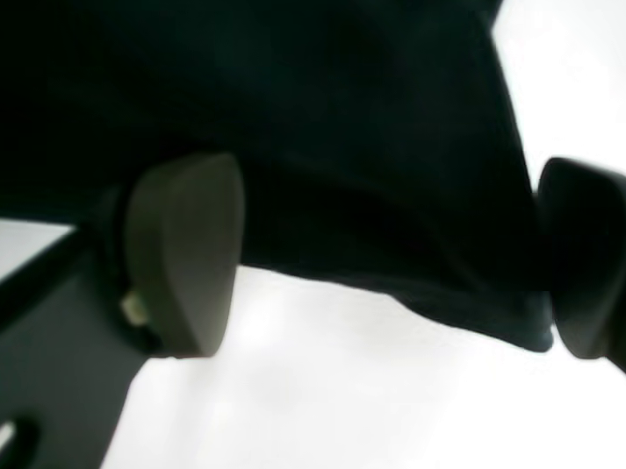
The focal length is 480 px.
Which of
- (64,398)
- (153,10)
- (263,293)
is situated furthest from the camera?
(263,293)

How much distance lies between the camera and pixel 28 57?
12.4cm

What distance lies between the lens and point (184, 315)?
8.0 cm

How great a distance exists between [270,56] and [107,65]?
0.128ft

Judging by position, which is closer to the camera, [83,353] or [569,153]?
[83,353]

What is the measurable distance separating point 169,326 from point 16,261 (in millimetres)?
133

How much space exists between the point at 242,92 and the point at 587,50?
11.7cm

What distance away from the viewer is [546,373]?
7.12 inches

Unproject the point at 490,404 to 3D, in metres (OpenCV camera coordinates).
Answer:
(0.071, 0.068, 0.186)

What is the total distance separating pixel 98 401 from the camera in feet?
0.249

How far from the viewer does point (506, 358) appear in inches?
7.13

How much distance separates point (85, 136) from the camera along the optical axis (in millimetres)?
130

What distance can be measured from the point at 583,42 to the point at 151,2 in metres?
0.133

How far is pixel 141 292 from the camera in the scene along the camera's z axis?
77 millimetres

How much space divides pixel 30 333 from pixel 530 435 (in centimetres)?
18.7

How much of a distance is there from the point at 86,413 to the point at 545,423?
6.90 inches

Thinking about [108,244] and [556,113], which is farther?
[556,113]

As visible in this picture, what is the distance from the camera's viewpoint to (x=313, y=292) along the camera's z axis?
0.180m

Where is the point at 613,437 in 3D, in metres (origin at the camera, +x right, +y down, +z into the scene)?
(0.122, 0.083, 0.183)

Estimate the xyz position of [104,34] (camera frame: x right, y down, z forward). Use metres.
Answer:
(-0.049, -0.048, 0.121)

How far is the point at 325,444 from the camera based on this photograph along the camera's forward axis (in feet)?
0.648

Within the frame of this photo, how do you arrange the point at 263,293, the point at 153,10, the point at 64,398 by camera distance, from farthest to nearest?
1. the point at 263,293
2. the point at 153,10
3. the point at 64,398

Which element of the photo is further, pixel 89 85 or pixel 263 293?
pixel 263 293
